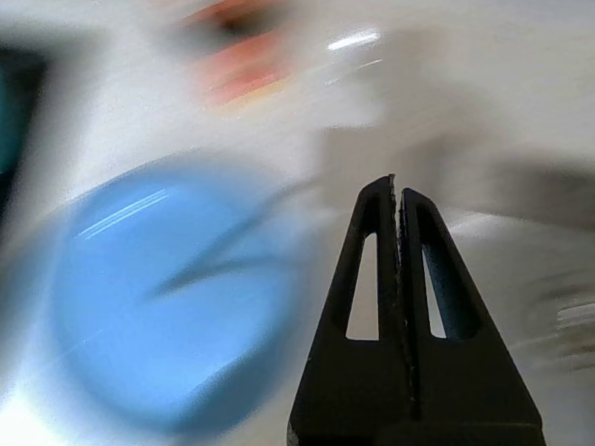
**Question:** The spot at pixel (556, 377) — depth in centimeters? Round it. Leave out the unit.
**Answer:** 36

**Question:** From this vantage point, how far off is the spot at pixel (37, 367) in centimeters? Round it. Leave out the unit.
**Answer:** 36

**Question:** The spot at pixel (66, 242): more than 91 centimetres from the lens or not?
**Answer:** No.

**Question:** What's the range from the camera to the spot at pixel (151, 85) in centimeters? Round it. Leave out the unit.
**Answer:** 41

